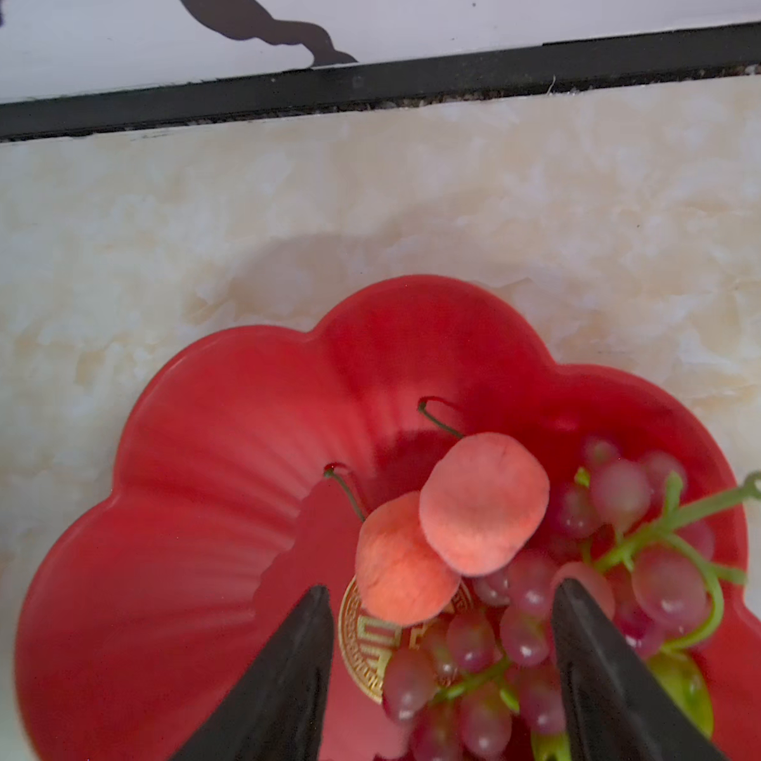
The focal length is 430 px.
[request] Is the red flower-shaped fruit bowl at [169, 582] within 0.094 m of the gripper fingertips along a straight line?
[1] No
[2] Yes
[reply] [1]
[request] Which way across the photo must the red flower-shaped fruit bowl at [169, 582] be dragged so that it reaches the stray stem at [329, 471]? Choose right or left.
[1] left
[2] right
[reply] [2]
